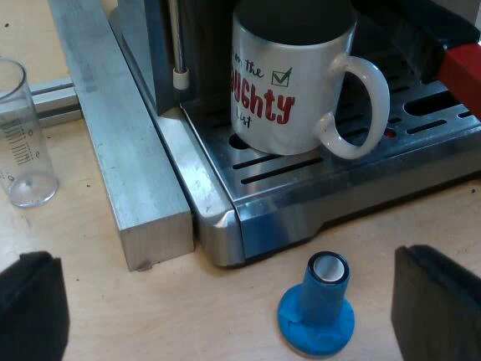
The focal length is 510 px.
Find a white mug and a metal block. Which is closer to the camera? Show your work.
White mug: at (293, 76), depth ≈ 32.4 cm
Metal block: at (121, 152), depth ≈ 39.1 cm
Depths: 32.4 < 39.1
Closer to the camera: white mug
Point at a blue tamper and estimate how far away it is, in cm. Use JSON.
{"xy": [318, 306], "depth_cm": 31.0}
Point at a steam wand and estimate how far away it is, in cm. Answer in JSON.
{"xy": [178, 34], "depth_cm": 36.5}
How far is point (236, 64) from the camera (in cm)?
34.8
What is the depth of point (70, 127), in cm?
48.6
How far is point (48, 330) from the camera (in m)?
0.11
